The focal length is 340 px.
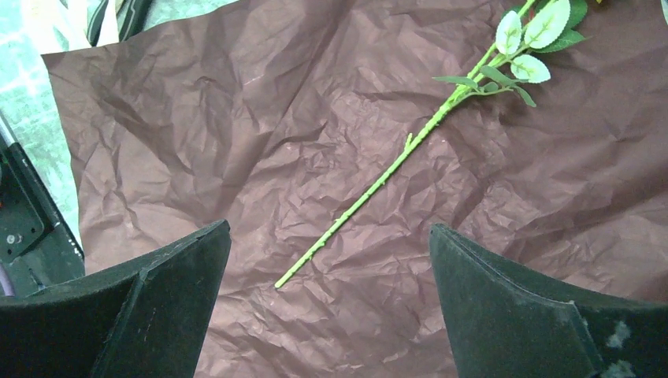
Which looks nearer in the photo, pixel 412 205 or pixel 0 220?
pixel 412 205

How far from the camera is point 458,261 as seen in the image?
11.1 centimetres

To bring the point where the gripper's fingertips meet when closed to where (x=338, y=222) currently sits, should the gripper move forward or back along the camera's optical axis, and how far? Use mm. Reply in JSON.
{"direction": "forward", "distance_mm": 161}

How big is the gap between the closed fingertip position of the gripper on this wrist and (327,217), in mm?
168

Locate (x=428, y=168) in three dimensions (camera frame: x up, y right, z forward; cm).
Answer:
(1.6, 7.7, 29.7)

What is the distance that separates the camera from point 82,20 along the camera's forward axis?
384 mm

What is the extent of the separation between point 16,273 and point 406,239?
17.18 inches

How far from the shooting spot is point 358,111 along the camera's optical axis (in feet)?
1.03

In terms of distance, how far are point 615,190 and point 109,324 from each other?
1.053 ft

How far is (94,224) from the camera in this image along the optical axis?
344 mm

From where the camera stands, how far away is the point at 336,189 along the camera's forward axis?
315mm

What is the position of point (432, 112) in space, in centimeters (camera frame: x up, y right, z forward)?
(6.6, 8.1, 29.8)

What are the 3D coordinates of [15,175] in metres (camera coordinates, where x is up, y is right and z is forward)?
(0.014, -0.370, 0.385)

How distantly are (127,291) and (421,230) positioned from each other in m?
0.25

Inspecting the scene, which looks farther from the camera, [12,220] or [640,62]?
[12,220]

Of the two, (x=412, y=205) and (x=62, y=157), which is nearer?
(x=412, y=205)

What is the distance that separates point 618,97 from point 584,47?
1.93 inches

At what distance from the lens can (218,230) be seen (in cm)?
13.7

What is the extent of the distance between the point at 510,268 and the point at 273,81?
27.7 centimetres

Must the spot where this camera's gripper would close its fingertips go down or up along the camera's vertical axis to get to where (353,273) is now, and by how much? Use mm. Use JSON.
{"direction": "down", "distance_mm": 59}

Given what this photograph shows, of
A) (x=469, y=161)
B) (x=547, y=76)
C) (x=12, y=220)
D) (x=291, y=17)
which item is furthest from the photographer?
(x=12, y=220)

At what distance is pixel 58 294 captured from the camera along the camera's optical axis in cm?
7.0

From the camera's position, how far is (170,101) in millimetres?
334

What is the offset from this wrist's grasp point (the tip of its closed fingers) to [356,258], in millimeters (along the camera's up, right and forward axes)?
(-46, 20, 160)

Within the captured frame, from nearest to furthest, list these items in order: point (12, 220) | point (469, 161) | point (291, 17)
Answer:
point (469, 161) < point (291, 17) < point (12, 220)

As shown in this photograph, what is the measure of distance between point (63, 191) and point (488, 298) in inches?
18.10

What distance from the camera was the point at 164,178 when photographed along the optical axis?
1.127 ft
